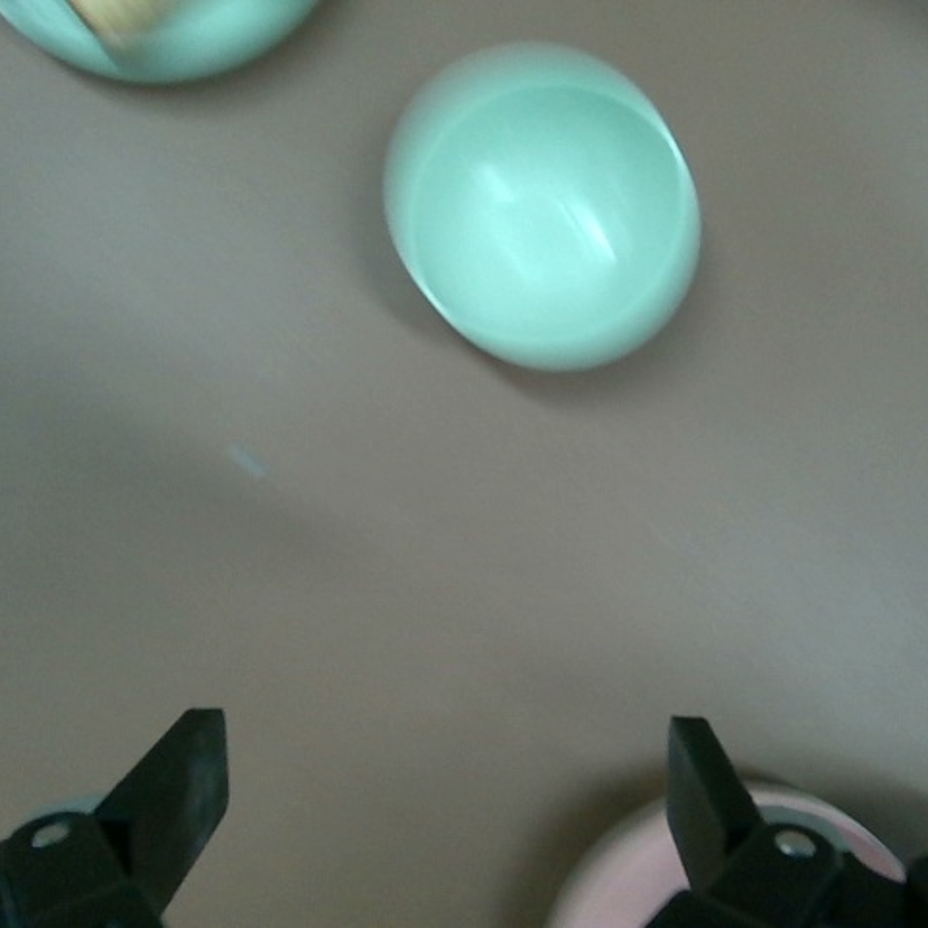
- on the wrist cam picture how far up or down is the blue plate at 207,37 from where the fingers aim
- up: 25.8 centimeters
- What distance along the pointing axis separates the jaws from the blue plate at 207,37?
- approximately 22.5 centimeters
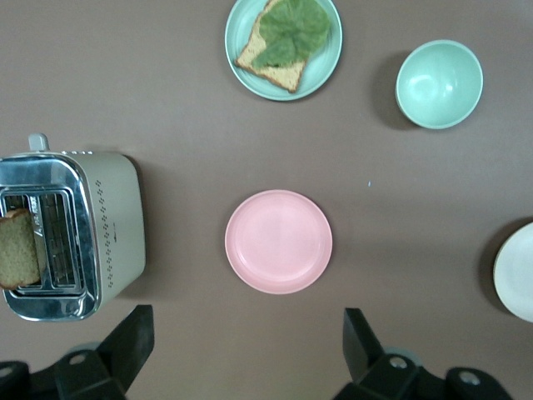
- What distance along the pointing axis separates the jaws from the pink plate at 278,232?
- approximately 44.3 centimeters
